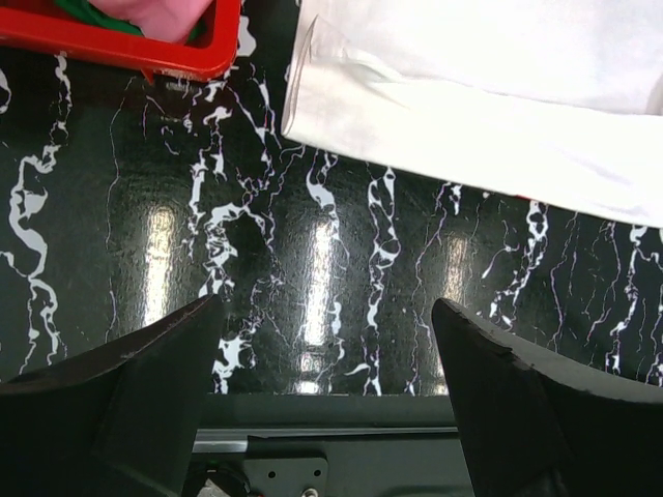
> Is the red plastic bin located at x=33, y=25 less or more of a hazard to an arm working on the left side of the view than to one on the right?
more
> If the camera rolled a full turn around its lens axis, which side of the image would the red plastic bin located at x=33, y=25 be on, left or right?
left
